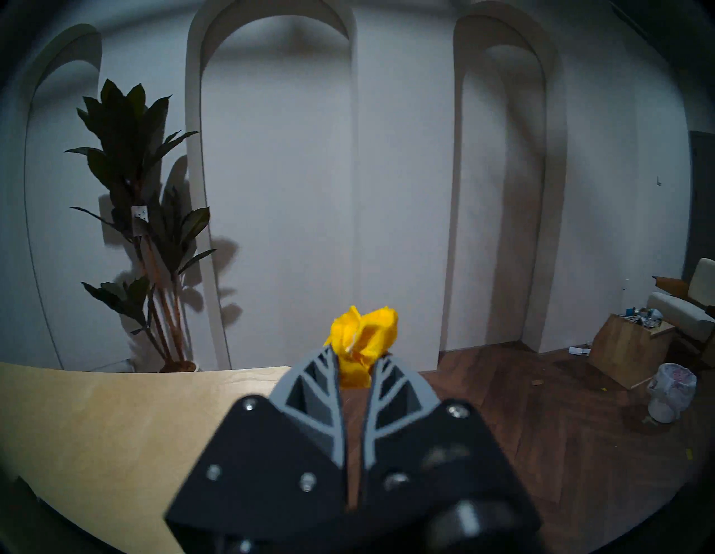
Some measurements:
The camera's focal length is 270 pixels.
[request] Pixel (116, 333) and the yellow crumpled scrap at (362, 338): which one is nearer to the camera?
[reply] Closer: the yellow crumpled scrap at (362, 338)
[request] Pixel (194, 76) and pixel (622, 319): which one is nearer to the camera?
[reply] Closer: pixel (194, 76)
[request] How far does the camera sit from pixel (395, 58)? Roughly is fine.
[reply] Maybe 117 centimetres.
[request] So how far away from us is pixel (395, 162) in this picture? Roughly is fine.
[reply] I'd say 131 centimetres.
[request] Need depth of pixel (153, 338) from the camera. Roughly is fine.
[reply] The camera is 118 centimetres from pixel (153, 338).
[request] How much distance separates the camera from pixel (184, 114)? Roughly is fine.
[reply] Close to 109 centimetres.
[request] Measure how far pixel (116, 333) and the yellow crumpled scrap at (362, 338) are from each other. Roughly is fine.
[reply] Around 204 centimetres.
